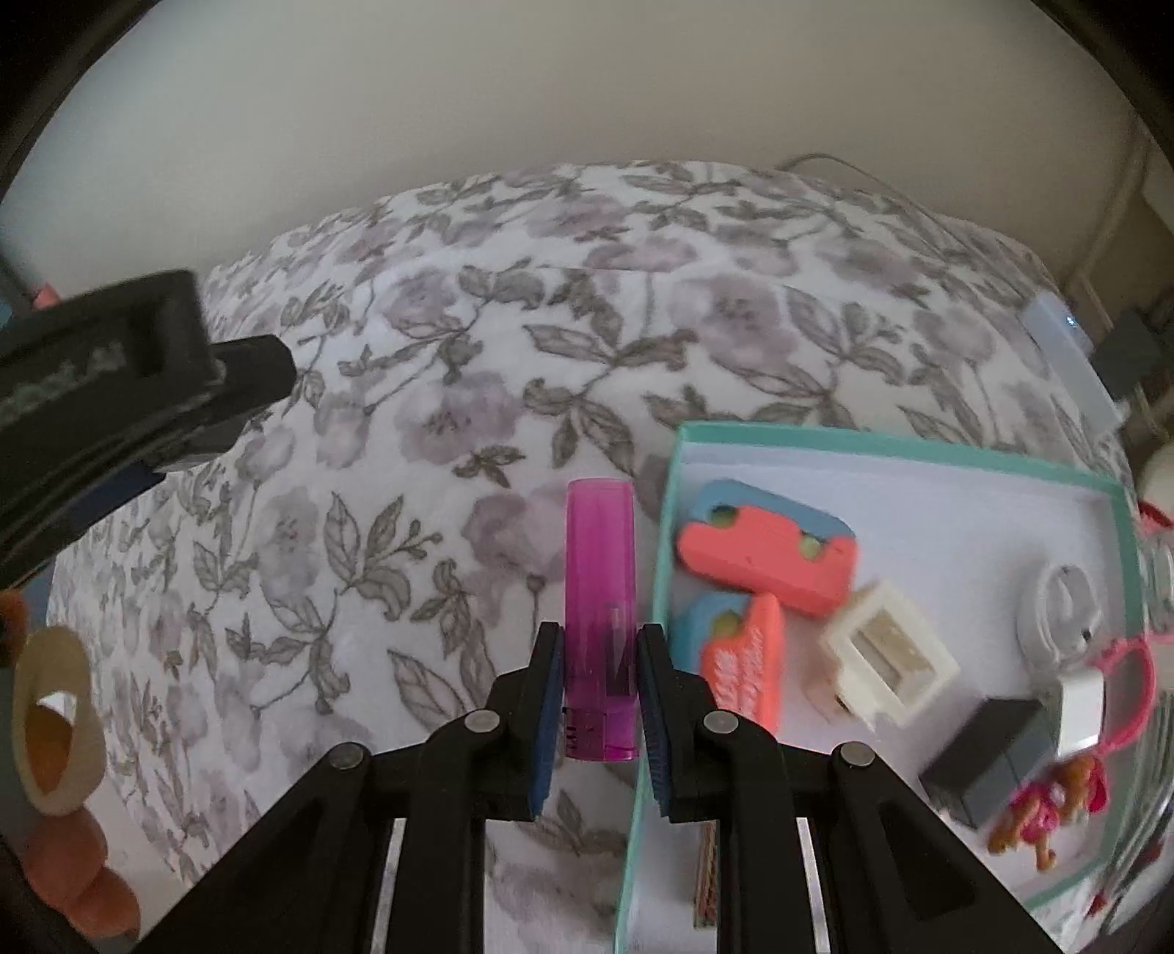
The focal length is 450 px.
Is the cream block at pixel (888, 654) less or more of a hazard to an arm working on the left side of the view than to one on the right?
Less
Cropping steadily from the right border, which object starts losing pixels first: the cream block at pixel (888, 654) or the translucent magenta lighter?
The cream block
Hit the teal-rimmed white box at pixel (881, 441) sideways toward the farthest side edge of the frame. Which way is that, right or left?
Left
